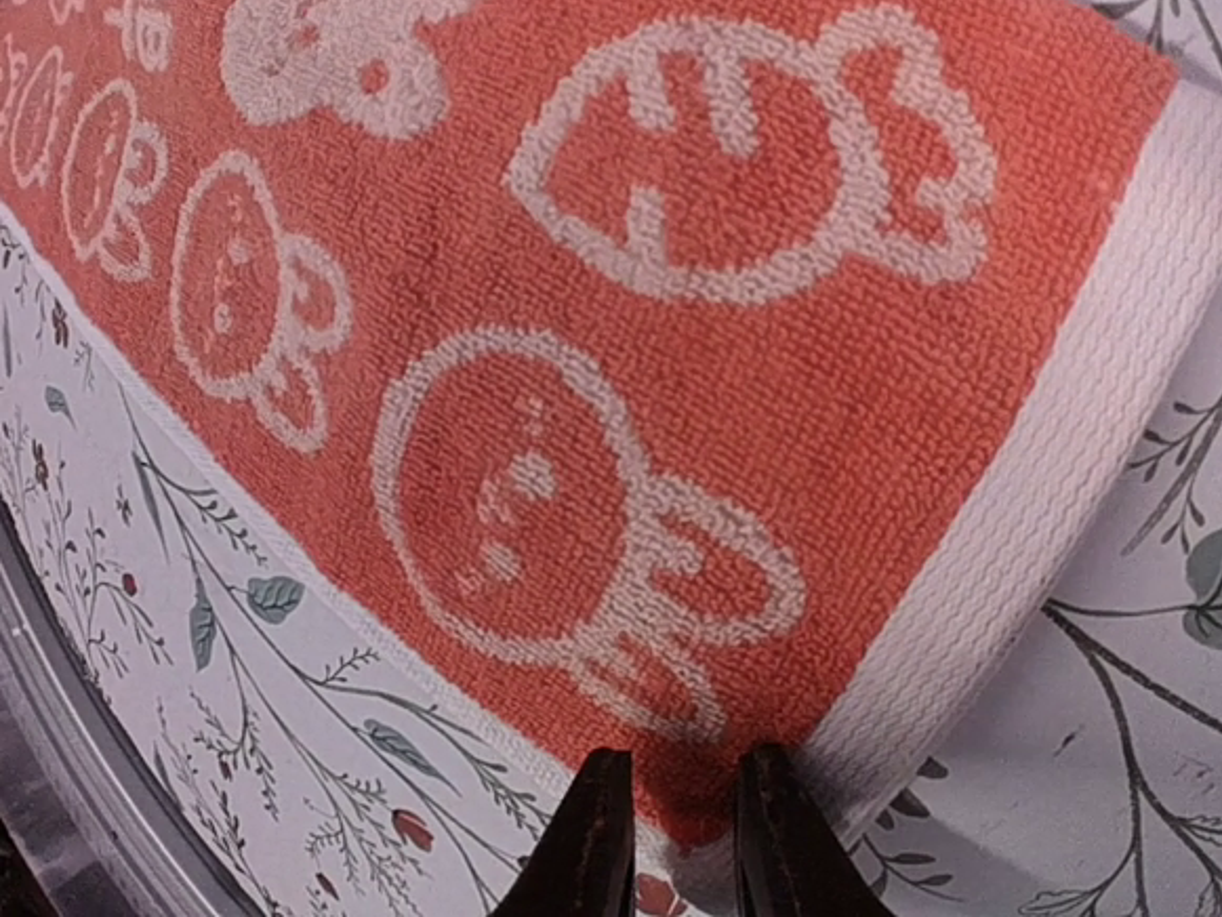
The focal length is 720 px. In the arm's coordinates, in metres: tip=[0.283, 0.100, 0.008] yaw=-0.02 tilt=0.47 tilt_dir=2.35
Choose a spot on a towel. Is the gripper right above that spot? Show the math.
Towel: at (669, 306)
Spot straight below the gripper: (688, 770)
Offset right in the image: about 0.000 m
Offset up in the image: about 0.065 m
Image right, in the arm's axes = (cos(yaw), sin(yaw)) = (cos(-0.02), sin(-0.02)) = (1.000, -0.020)
Image up, in the arm's axes = (-sin(yaw), cos(yaw)) = (0.020, 1.000)
Move = offset right * image right + offset up * image up = 0.000 * (1.000, -0.020) + 0.065 * (0.020, 1.000) = (0.001, 0.065) m
New position = tip + move = (0.283, 0.100) + (0.001, 0.065) = (0.284, 0.165) m
Distance to move = sqrt(0.001^2 + 0.065^2) = 0.065 m
Lined up (within 0.02 m)? 0.065 >= 0.02, so no
